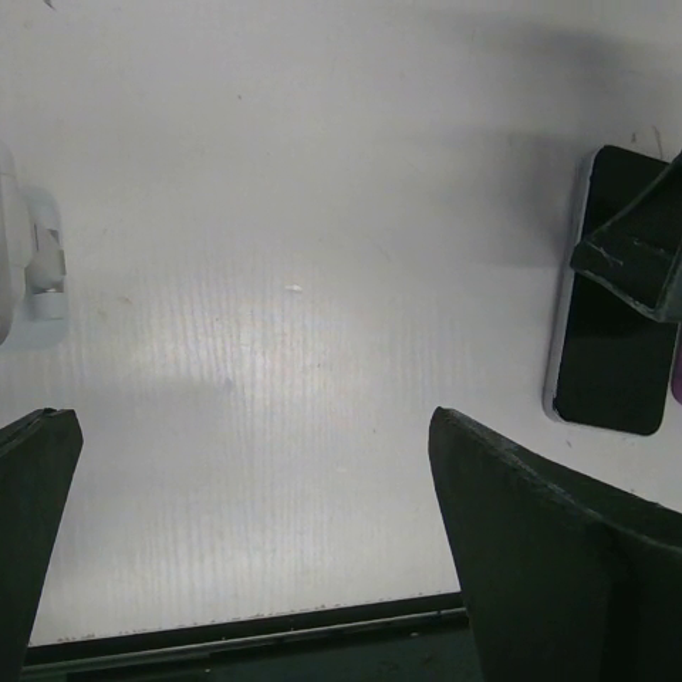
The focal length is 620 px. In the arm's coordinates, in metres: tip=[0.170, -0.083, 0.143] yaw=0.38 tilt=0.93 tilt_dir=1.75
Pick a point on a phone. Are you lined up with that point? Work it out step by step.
Phone: at (613, 347)
Going straight down, the gripper lands at: (179, 397)
Error right in the image ≈ 0.226 m
Error up in the image ≈ 0.023 m
Image right, in the arm's axes = (cos(yaw), sin(yaw)) = (cos(0.38), sin(0.38)) = (0.929, 0.371)
Image up, in the arm's axes = (-sin(yaw), cos(yaw)) = (-0.371, 0.929)
Move = error right * image right + error up * image up = 0.226 * (0.929, 0.371) + 0.023 * (-0.371, 0.929) = (0.201, 0.105) m
Goal = tip + move = (0.170, -0.083) + (0.201, 0.105) = (0.371, 0.022) m
Distance to move = sqrt(0.201^2 + 0.105^2) = 0.227 m
Lined up (within 0.02 m)? 0.227 >= 0.02, so no
